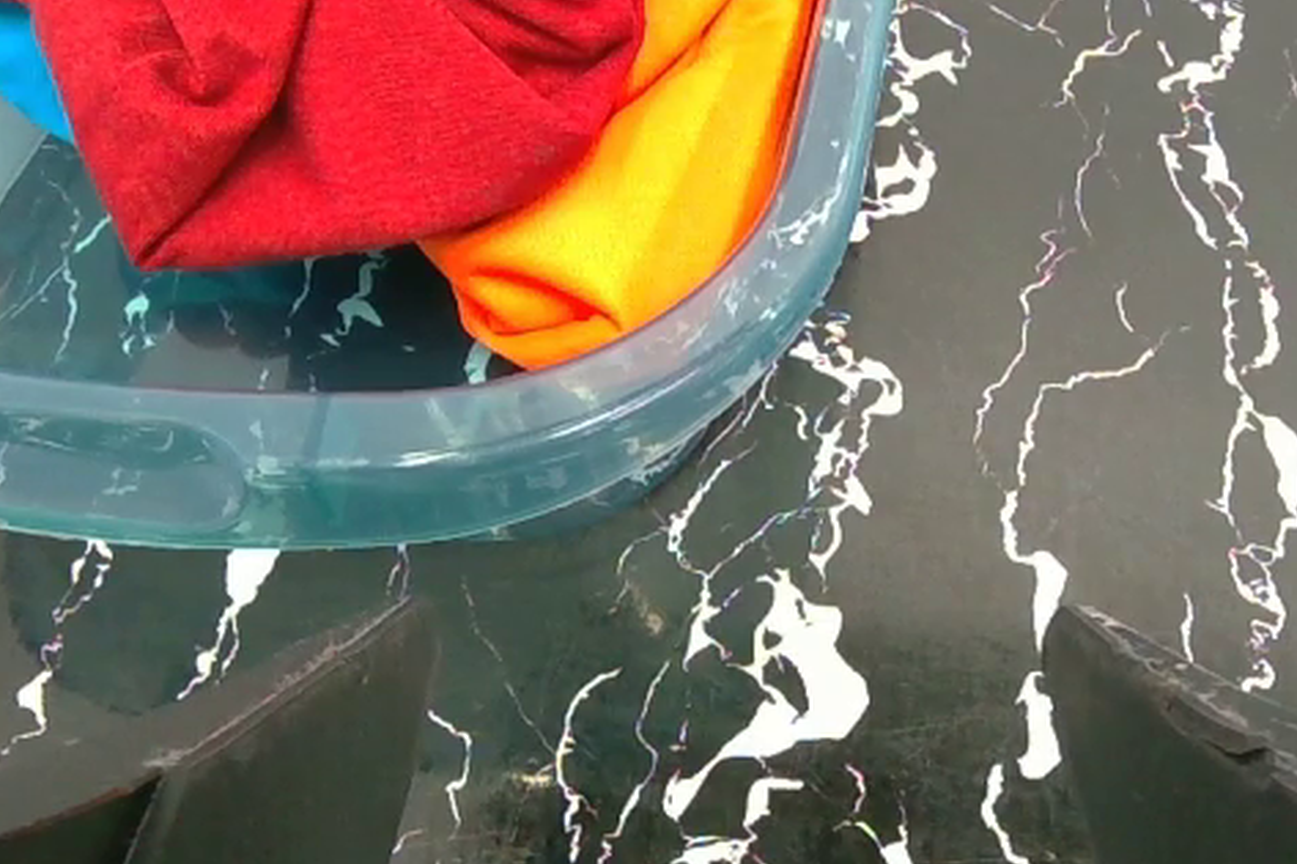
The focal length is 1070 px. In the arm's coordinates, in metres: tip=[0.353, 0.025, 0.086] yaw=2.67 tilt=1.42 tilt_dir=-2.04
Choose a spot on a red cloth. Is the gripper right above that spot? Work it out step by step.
Red cloth: pixel (324, 45)
Spot straight below the gripper: (743, 804)
Error right in the picture ≈ -0.082 m
Error up in the picture ≈ 0.120 m
Picture right, in the arm's axes = (cos(yaw), sin(yaw)) = (cos(2.67), sin(2.67)) = (-0.891, 0.454)
Picture up, in the arm's axes = (-sin(yaw), cos(yaw)) = (-0.454, -0.891)
Move = error right × picture right + error up × picture up = -0.082 × (-0.891, 0.454) + 0.120 × (-0.454, -0.891) = (0.019, -0.144) m
New position = tip + move = (0.353, 0.025) + (0.019, -0.144) = (0.372, -0.119) m
Length of the move = √(0.019² + (-0.144)²) = 0.145 m
Lined up (within 0.02 m)? 0.145 ≥ 0.02, so no
